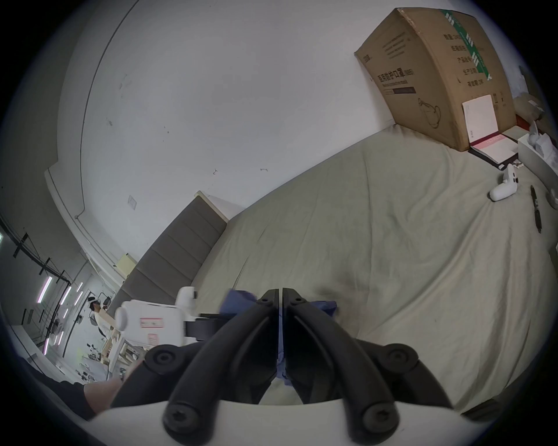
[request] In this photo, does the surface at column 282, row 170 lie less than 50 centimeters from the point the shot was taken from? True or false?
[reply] false
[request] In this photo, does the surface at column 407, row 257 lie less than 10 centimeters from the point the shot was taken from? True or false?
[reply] false
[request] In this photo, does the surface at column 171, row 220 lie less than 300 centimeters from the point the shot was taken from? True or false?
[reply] true
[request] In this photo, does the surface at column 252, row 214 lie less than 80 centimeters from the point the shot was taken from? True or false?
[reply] false
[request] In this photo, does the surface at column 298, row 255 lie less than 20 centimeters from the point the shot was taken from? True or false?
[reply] false
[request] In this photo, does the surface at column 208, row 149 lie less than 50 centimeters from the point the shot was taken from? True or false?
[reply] false
